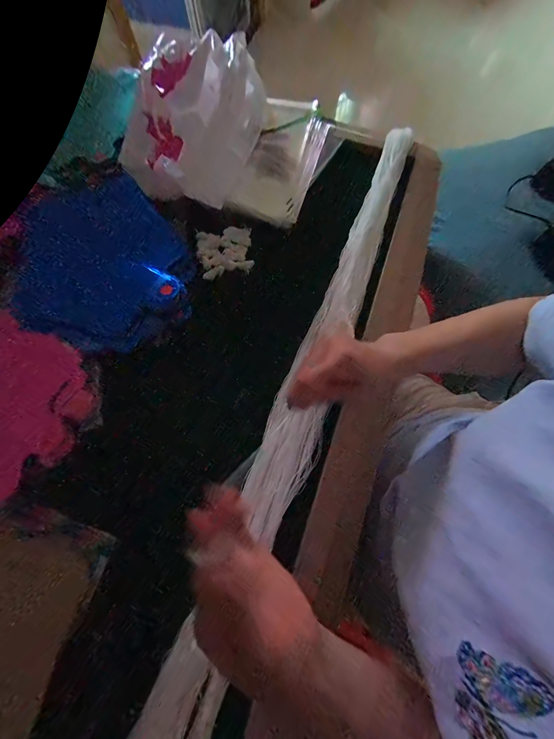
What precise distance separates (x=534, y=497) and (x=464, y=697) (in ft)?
0.433

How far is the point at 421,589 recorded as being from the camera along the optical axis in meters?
0.251

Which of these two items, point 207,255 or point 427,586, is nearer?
point 427,586

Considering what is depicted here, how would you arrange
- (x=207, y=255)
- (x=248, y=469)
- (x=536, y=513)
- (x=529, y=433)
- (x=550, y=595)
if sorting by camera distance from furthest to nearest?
(x=207, y=255) → (x=248, y=469) → (x=529, y=433) → (x=536, y=513) → (x=550, y=595)

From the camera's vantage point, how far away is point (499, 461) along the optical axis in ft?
0.775

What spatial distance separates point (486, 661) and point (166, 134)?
0.601 metres

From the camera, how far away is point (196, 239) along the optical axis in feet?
1.399

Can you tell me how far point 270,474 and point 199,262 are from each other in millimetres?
300

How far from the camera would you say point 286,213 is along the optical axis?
0.410 meters

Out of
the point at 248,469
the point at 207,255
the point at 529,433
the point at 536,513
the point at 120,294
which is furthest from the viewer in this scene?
the point at 207,255

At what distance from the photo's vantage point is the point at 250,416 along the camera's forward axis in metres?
0.429

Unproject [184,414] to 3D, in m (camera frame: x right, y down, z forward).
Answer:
(-0.124, 0.061, 0.398)

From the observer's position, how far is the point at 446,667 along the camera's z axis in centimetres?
20.4

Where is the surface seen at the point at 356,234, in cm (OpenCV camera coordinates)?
(10.9, -18.6, 40.7)

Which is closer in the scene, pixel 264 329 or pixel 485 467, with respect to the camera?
pixel 485 467

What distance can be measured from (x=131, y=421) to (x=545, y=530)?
15.43 inches

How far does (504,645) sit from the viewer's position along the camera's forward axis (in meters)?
0.179

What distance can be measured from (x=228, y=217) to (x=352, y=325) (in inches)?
9.34

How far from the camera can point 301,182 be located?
16.47 inches

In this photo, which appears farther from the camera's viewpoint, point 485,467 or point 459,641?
point 485,467

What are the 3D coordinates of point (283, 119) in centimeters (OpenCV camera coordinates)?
(1.0, -39.7, 46.9)

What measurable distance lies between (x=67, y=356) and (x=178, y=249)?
0.200m

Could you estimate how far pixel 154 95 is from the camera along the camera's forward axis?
1.369ft
